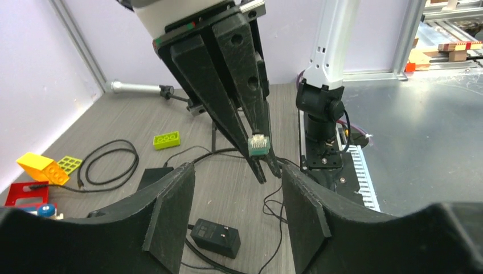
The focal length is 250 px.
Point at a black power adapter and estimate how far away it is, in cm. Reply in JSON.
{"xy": [215, 237], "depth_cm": 38.2}
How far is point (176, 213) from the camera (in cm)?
10.6
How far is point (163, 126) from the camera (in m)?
0.70
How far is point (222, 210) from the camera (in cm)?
46.7
